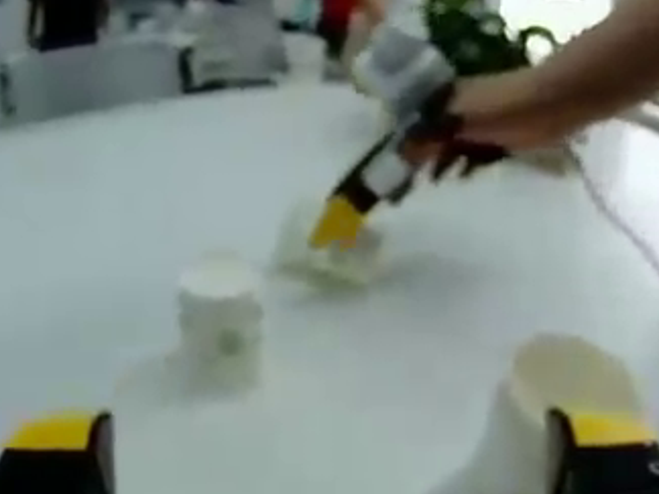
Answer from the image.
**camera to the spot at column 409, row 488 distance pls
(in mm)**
About 231mm.

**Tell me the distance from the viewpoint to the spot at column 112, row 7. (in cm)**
About 368.1cm.

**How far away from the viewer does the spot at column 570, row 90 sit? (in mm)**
About 258mm.

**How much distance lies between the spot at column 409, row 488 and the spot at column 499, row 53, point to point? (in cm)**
About 69.9cm.

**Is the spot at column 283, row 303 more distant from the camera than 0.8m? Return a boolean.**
False

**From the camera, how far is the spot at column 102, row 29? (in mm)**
About 1914mm.

